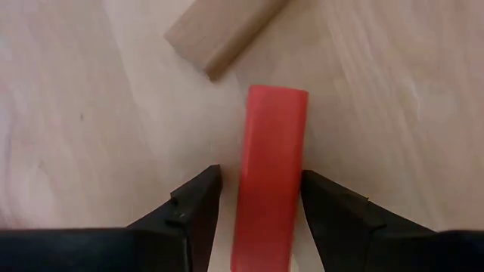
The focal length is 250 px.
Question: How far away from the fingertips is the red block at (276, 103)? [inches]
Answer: Around 1.5 inches

